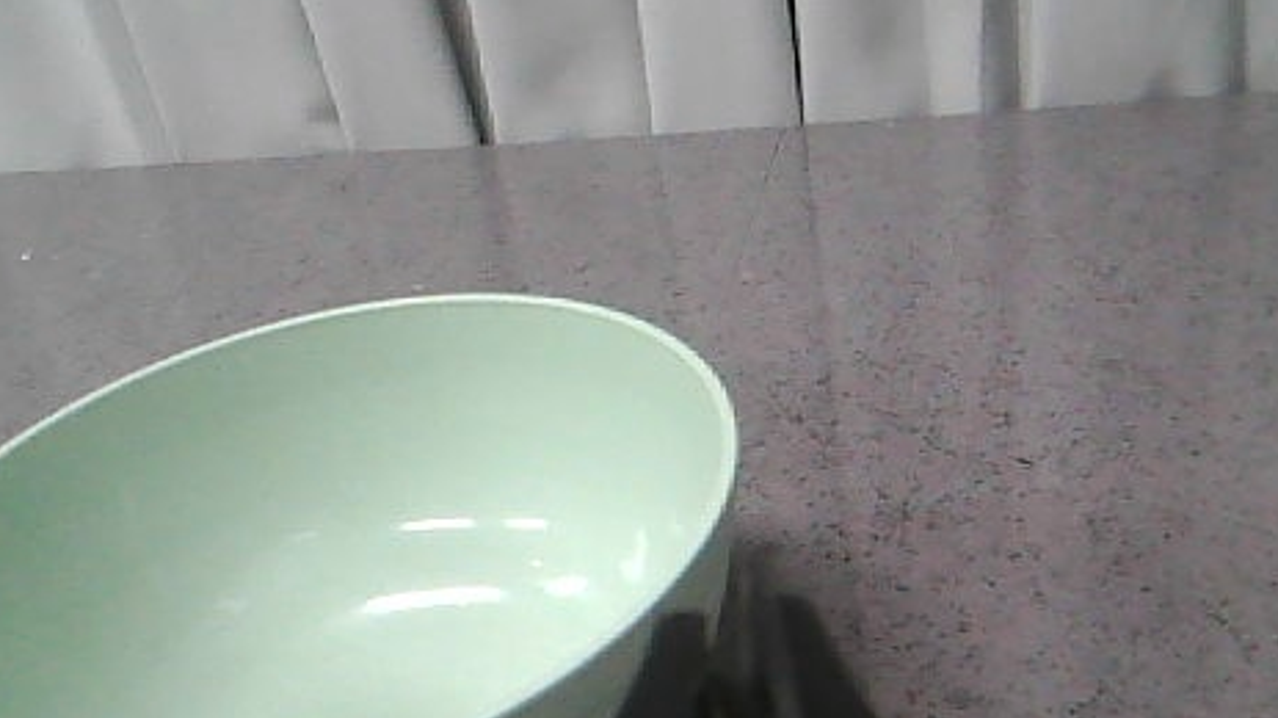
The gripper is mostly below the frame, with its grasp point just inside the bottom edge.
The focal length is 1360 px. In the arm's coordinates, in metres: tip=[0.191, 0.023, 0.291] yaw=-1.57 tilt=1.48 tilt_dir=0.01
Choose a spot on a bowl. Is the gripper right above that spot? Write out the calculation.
Bowl: at (255, 592)
Where the gripper would land: below the image
Gap right in the image ≈ -0.159 m
Gap up in the image ≈ 0.230 m
Image right, in the arm's axes = (cos(yaw), sin(yaw)) = (cos(-1.57), sin(-1.57)) = (0.001, -1.000)
Image up, in the arm's axes = (-sin(yaw), cos(yaw)) = (1.000, 0.001)
Move = gap right × image right + gap up × image up = -0.159 × (0.001, -1.000) + 0.230 × (1.000, 0.001) = (0.230, 0.159) m
New position = tip + move = (0.191, 0.023) + (0.230, 0.159) = (0.421, 0.182) m
Distance to move = √(0.230² + 0.159²) = 0.280 m
Lined up (within 0.02 m)? 0.280 ≥ 0.02, so no
